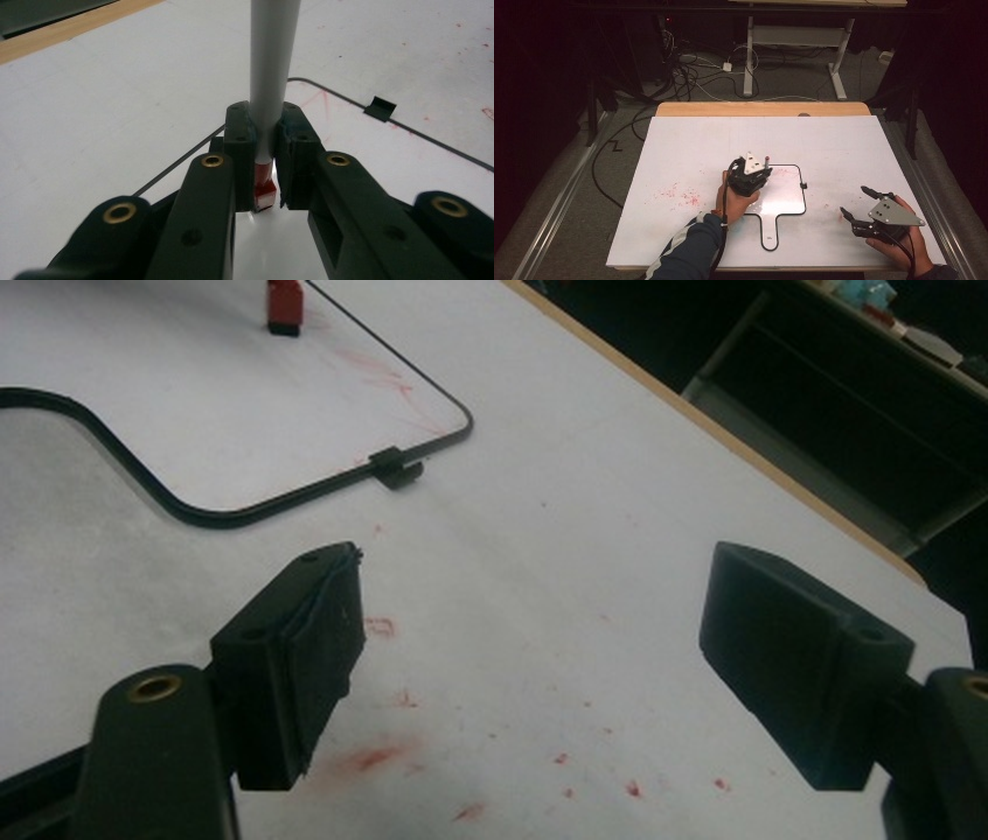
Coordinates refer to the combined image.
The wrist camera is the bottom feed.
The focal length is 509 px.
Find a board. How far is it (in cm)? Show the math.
Position in the image: (175, 395)
Endpoints: (64, 395), (441, 395)
Apparent size = 441 - 64 = 377 px
Actual size: about 16.5 cm
Depth = focal length * actual size / apparent size = 509 * 16.5 / 377 = 22.3 cm
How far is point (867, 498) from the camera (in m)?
1.527
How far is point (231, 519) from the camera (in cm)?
17.6
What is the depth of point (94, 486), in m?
0.163
